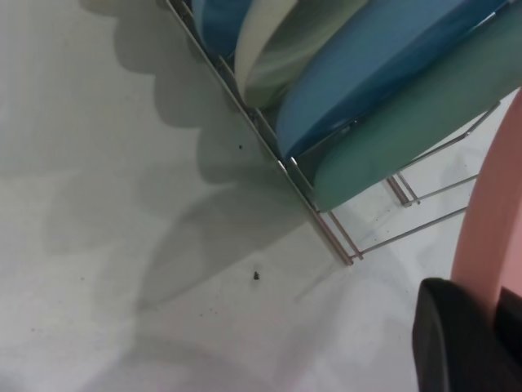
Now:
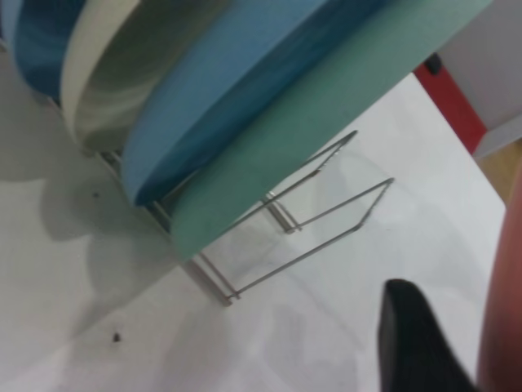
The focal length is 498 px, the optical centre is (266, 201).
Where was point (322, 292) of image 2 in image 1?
[436, 267]
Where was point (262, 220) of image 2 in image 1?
[381, 190]
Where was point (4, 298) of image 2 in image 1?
[168, 228]
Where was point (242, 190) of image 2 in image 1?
[409, 137]
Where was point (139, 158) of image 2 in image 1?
[308, 103]
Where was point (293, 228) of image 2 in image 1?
[410, 201]
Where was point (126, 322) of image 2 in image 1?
[263, 265]
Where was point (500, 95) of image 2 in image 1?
out of view
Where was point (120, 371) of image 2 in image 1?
[258, 308]
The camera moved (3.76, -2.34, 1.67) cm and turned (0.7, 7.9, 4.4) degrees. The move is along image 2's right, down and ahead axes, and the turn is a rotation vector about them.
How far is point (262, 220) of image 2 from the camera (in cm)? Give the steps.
Match in image 1: (381, 190)
Lens distortion: small
Without the rotation = (381, 190) rotated by (-0.7, -7.9, -4.4) degrees = (310, 190)
Disparity in x = 310 - 262 = 48 px
Pixels from centre = 310 - 266 = 44 px
Depth = (focal length * move right - pixels from centre * move ahead) / disparity = (498 * 3.76 - 44 * 1.67) / 48 = (1872.48 - 73.48) / 48 = 1799 / 48 = 37.5 cm
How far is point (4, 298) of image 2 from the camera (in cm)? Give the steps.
Match in image 1: (168, 228)
Lens distortion: small
Without the rotation = (168, 228) rotated by (-0.7, -7.9, -4.4) degrees = (97, 246)
Disparity in x = 97 - 4 = 93 px
Pixels from centre = 97 - 266 = -169 px
Depth = (focal length * move right - pixels from centre * move ahead) / disparity = (498 * 3.76 - (-169) * 1.67) / 93 = (1872.48 - (-282.23)) / 93 = 2154.71 / 93 = 23.2 cm
